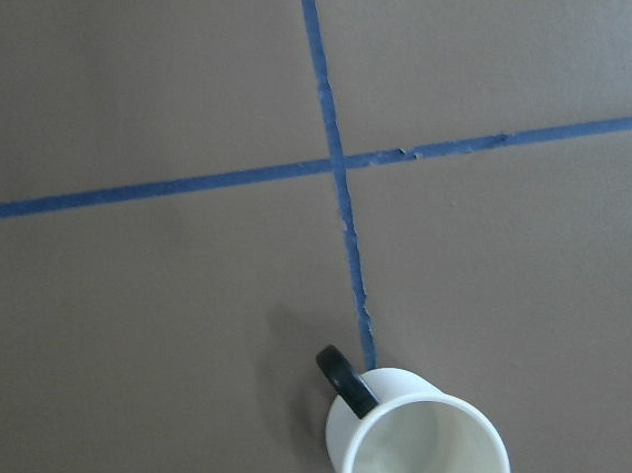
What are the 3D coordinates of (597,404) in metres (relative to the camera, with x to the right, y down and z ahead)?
(0.213, 0.128, 0.392)

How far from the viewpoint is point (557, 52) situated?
405 mm

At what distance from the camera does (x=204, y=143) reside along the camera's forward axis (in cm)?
37.1

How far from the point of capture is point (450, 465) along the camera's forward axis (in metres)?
0.366

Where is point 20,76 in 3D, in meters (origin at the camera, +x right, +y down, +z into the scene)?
(-0.208, -0.113, 0.359)

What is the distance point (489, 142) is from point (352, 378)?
0.209 m

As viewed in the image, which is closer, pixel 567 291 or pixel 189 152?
pixel 189 152

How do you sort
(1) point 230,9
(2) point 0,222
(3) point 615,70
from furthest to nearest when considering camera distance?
(3) point 615,70, (1) point 230,9, (2) point 0,222

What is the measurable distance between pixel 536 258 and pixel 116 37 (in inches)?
13.83

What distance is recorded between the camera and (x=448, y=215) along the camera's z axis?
38.7cm

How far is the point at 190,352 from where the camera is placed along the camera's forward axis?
1.185 feet

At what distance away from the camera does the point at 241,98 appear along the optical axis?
0.376 meters

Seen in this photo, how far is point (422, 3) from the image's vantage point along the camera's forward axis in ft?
1.295

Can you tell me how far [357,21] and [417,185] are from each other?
133 millimetres

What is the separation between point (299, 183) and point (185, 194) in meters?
0.082

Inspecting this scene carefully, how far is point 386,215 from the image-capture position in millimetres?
382

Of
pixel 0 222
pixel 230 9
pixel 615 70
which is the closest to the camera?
pixel 0 222

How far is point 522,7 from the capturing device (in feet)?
1.325

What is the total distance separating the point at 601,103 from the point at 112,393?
42.7 centimetres

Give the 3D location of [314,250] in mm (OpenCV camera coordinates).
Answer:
(-1, 10, 375)

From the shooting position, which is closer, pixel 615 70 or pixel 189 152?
pixel 189 152

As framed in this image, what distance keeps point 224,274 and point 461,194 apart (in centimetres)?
18.6
